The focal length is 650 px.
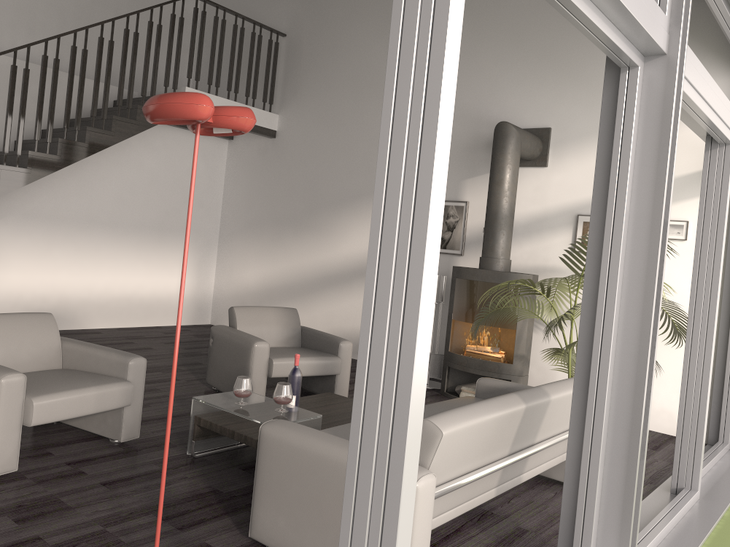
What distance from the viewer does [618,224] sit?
2.61 metres

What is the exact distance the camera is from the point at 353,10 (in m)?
7.89

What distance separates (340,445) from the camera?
258 cm

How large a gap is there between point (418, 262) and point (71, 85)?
623 centimetres

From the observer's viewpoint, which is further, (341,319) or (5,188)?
(341,319)

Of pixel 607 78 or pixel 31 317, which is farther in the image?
pixel 31 317

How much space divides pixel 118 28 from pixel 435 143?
8.88 meters

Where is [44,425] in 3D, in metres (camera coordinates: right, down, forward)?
(-2.04, 0.97, 4.15)

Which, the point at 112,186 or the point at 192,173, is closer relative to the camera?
the point at 192,173

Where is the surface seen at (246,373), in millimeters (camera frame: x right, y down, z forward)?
(-903, 762, 4970)

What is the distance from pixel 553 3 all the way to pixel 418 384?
4.47ft

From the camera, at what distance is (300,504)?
2.64 meters

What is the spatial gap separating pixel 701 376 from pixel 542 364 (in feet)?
7.80

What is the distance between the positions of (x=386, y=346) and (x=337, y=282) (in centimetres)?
653

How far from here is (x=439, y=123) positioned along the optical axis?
4.38 feet

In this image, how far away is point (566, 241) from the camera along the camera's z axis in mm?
6154

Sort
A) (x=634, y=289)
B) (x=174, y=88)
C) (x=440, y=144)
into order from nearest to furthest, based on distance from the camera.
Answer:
(x=440, y=144) → (x=634, y=289) → (x=174, y=88)

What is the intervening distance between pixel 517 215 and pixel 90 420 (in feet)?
14.1

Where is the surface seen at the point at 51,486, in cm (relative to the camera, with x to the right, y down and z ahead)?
(-155, 105, 324)

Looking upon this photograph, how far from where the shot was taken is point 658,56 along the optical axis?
8.45 feet

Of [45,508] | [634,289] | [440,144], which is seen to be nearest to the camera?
[440,144]

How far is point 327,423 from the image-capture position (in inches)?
155

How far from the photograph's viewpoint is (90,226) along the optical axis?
307 inches
